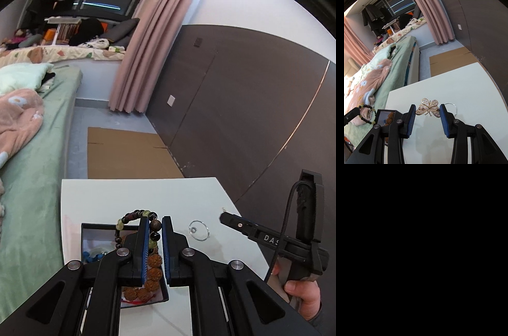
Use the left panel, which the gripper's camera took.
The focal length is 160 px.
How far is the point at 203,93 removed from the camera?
40.42 inches

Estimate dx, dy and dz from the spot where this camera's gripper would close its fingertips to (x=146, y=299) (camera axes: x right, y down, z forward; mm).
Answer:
(-12, 121, 21)

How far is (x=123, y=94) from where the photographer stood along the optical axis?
141.1 cm

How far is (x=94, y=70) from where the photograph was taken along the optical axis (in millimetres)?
1231

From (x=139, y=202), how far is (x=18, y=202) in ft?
0.823

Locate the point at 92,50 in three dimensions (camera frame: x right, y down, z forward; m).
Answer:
(-0.672, -1.138, 1.077)

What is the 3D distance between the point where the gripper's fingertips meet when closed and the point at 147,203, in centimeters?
20.1

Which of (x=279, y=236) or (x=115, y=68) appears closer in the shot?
(x=279, y=236)

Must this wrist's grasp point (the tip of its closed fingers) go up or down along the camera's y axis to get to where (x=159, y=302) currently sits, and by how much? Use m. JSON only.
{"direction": "down", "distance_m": 0.119}

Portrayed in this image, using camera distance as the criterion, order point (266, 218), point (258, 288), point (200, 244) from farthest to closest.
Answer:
point (266, 218) > point (200, 244) > point (258, 288)

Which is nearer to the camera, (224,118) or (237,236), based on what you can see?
(237,236)

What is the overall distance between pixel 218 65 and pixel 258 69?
0.319m

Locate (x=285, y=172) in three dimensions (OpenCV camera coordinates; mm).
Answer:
(535, 10, 576)

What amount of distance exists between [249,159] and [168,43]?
4.285 feet

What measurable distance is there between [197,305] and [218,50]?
49.53 inches

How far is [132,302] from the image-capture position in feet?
0.482

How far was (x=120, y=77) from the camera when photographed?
49.85 inches

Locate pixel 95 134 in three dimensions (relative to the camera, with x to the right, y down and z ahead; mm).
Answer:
(-581, -279, 1172)

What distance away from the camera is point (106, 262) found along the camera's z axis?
0.063 metres

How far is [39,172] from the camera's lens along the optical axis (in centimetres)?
26.0

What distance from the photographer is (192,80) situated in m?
1.116

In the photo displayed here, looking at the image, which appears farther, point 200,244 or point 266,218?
point 266,218

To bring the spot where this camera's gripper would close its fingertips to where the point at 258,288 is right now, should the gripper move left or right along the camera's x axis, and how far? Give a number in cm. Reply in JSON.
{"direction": "right", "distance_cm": 5.3}

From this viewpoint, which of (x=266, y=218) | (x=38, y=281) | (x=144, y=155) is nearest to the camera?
(x=38, y=281)

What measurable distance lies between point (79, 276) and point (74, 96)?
96.8 centimetres

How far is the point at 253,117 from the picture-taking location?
718 mm

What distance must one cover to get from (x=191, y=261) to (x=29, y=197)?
1.002 feet
